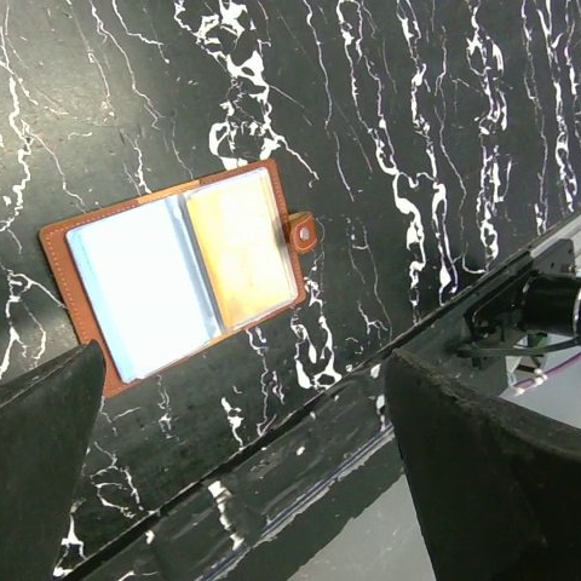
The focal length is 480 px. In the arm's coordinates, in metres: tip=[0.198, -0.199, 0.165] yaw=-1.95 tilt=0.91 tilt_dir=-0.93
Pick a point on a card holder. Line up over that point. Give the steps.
Card holder: at (168, 271)
Where the gripper would land: (106, 298)
Gap right in the picture ≈ 0.038 m
Gap up in the picture ≈ 0.014 m
Picture right, in the arm's axes = (cos(yaw), sin(yaw)) = (cos(-1.95), sin(-1.95)) = (-0.370, -0.929)
Picture up, in the arm's axes = (-sin(yaw), cos(yaw)) = (0.929, -0.370)
Move = gap right × picture right + gap up × picture up = 0.038 × (-0.370, -0.929) + 0.014 × (0.929, -0.370) = (-0.001, -0.040) m
Goal = tip + move = (0.198, -0.199) + (-0.001, -0.040) = (0.197, -0.239) m
Length of the move = √((-0.001)² + (-0.040)²) = 0.040 m
Lined up before the move (within 0.02 m)? 0.040 ≥ 0.02, so no
